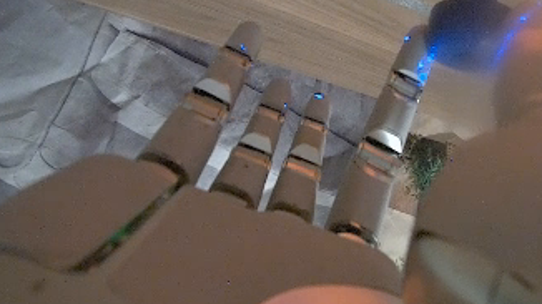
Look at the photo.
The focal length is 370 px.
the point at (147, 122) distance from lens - 19.5 in.
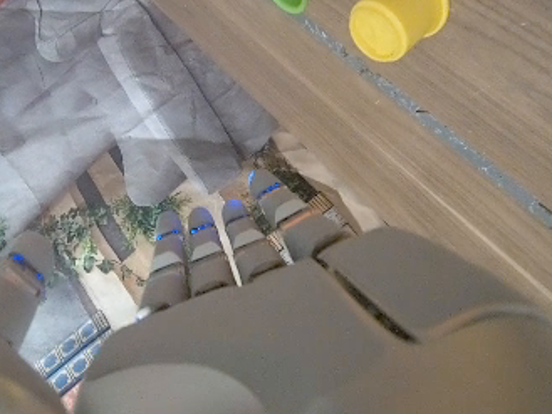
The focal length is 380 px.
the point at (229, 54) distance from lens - 22.6 in.
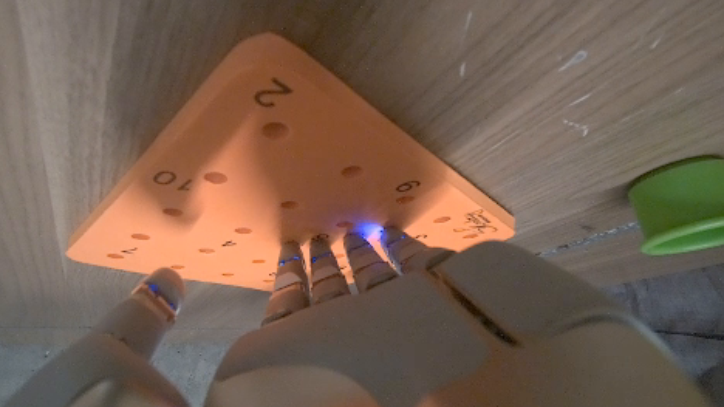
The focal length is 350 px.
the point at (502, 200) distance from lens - 6.8 in.
